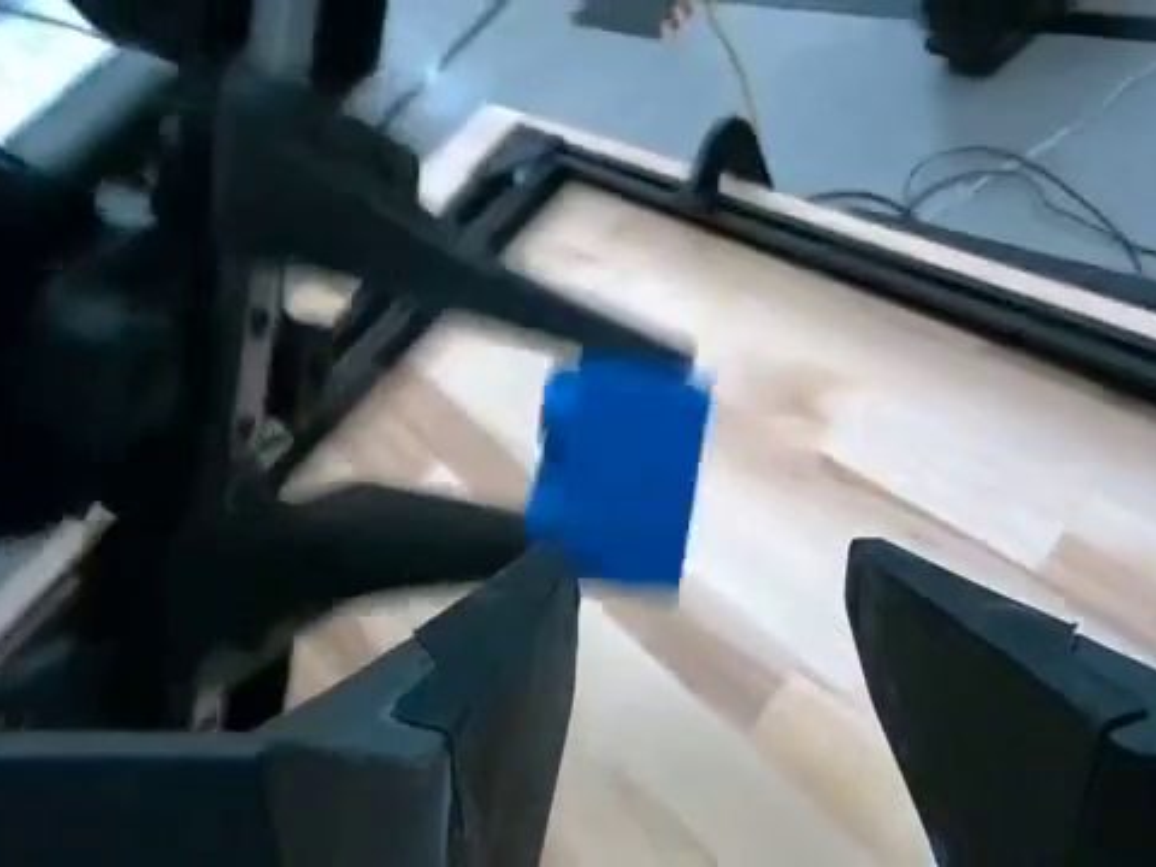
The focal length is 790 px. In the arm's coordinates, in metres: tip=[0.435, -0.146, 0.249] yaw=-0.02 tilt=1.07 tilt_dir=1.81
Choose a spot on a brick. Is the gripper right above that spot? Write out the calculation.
Brick: pixel (622, 470)
Spot straight below the gripper: (960, 854)
Gap right in the picture ≈ -0.011 m
Gap up in the picture ≈ 0.014 m
Picture right, in the arm's axes = (cos(yaw), sin(yaw)) = (cos(-0.02), sin(-0.02)) = (1.000, -0.020)
Picture up, in the arm's axes = (-sin(yaw), cos(yaw)) = (0.020, 1.000)
Move = gap right × picture right + gap up × picture up = -0.011 × (1.000, -0.020) + 0.014 × (0.020, 1.000) = (-0.011, 0.014) m
Goal = tip + move = (0.435, -0.146) + (-0.011, 0.014) = (0.424, -0.132) m
Length of the move = √((-0.011)² + 0.014²) = 0.018 m
Lined up (within 0.02 m)? 0.018 < 0.02, so yes
